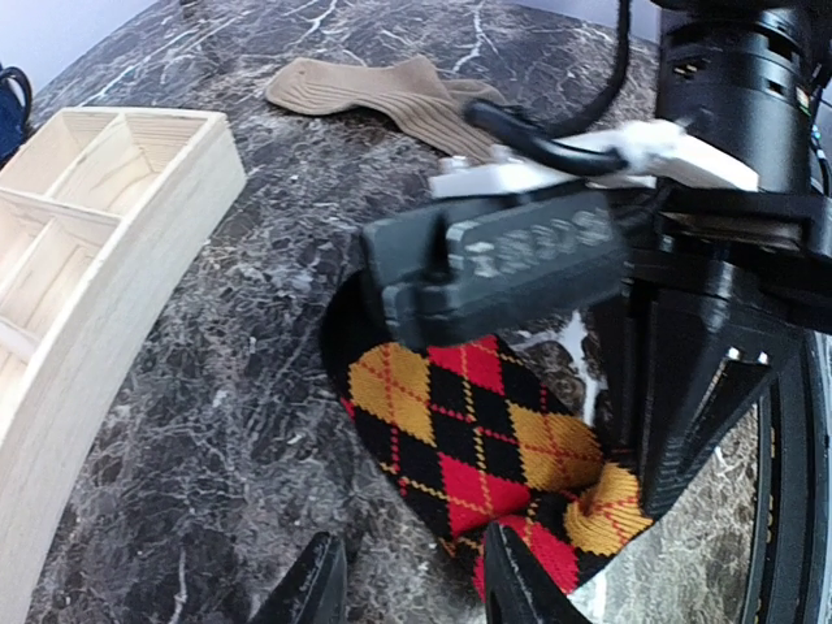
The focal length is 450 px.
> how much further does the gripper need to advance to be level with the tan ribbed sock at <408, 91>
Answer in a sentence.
The approach-axis offset between the TCP and the tan ribbed sock at <408, 91> is 26.5 centimetres.
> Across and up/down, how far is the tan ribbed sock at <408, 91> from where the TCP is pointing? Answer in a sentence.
Pointing the fingers straight at the tan ribbed sock at <408, 91> calls for a shift of 0.1 centimetres to the left and 11.3 centimetres up.
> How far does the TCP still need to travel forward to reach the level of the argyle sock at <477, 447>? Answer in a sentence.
The approach-axis offset between the TCP and the argyle sock at <477, 447> is 7.2 centimetres.
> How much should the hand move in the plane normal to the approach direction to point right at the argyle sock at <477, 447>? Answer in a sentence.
In the end effector's frame, pointing the fingers straight at the argyle sock at <477, 447> calls for a shift of 2.6 centimetres to the right and 3.1 centimetres down.
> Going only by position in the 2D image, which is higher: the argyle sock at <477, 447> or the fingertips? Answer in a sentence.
In the 2D image, the argyle sock at <477, 447> appears higher than the fingertips.
